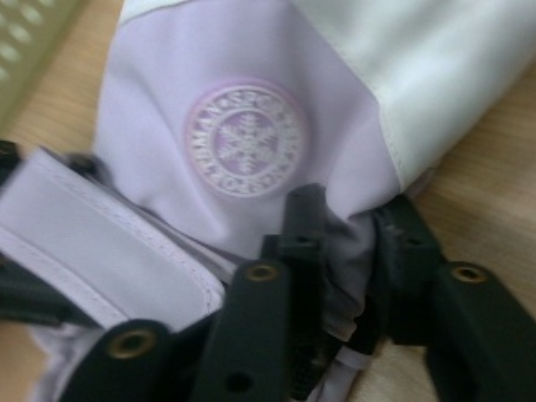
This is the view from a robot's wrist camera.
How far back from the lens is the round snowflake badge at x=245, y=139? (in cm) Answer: 9.2 centimeters
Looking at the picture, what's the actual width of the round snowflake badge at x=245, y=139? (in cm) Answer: 3.0 centimeters
